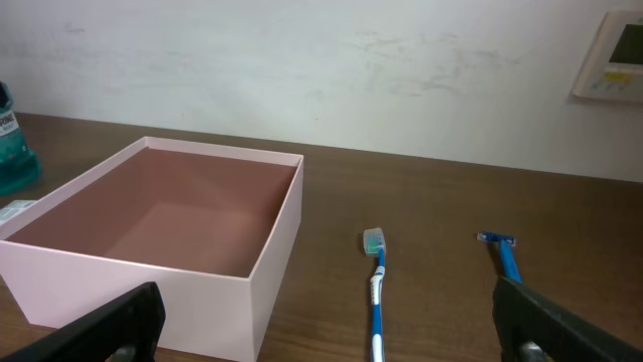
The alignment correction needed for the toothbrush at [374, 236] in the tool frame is 0.06 meters to the right and 0.14 meters down.
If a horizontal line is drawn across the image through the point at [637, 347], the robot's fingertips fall above it.
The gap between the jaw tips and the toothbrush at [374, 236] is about 0.29 meters.
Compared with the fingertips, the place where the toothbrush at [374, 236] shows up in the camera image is higher.
